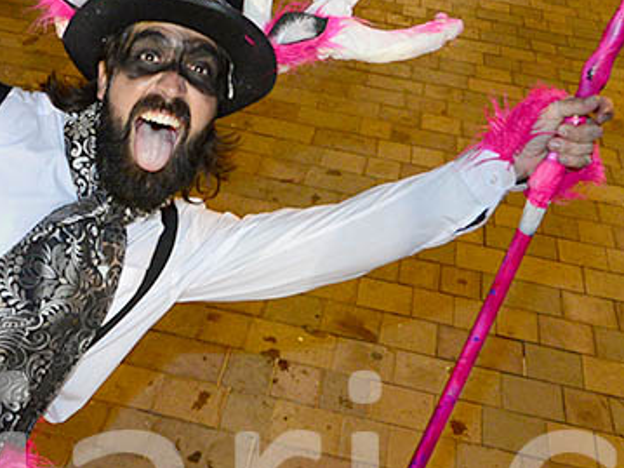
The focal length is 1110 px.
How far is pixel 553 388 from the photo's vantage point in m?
4.60

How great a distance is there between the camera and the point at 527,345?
4.81 metres

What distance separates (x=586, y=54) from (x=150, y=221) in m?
5.93

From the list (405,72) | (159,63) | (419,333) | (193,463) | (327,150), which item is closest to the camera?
(159,63)

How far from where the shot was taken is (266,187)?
17.9 ft

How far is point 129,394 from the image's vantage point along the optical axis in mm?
4023

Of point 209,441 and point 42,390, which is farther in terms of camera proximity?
point 209,441

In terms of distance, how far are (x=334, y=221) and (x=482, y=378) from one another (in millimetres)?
2212

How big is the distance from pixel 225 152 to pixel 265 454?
174cm

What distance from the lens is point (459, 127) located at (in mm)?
6415

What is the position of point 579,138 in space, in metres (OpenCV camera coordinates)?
(0.52, -0.19, 2.31)

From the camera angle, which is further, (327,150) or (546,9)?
(546,9)

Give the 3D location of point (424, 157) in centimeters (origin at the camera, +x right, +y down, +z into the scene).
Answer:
(58, -41, 602)

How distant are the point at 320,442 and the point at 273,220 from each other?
169 centimetres

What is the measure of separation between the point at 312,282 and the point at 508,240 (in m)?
3.00

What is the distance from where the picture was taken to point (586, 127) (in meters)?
2.30

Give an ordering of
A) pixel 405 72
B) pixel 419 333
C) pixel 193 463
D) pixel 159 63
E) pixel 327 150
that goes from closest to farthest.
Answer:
pixel 159 63 → pixel 193 463 → pixel 419 333 → pixel 327 150 → pixel 405 72

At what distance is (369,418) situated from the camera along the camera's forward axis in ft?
13.9

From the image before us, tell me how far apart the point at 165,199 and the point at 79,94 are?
1.04 ft

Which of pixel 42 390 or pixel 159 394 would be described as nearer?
pixel 42 390

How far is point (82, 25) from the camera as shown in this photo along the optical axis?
235 centimetres

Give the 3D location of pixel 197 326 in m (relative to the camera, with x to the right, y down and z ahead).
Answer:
(-0.46, 0.37, 4.47)

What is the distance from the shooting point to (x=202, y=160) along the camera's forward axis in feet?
7.78
